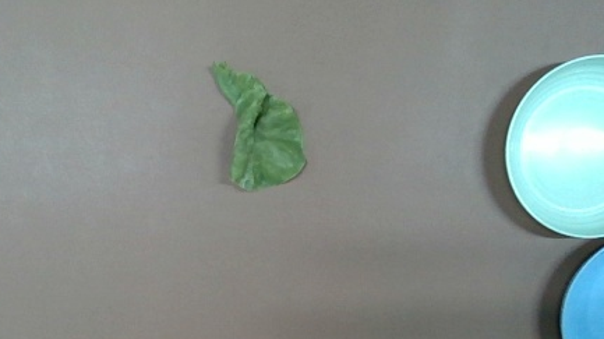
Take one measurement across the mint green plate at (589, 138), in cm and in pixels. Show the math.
True size ~ 19.7 cm
Edge pixels: (587, 56), (587, 236)
Size in the image = 236 - 56 = 180 px
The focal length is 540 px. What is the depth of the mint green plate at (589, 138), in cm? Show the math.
Distance = focal length * true size / size in the image = 540 * 19.7 / 180 = 59.1 cm
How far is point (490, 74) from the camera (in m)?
0.604
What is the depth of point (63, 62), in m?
0.600
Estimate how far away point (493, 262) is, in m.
0.628
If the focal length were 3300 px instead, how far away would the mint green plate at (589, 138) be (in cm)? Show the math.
Distance = focal length * true size / size in the image = 3300 * 19.7 / 180 = 361.2 cm
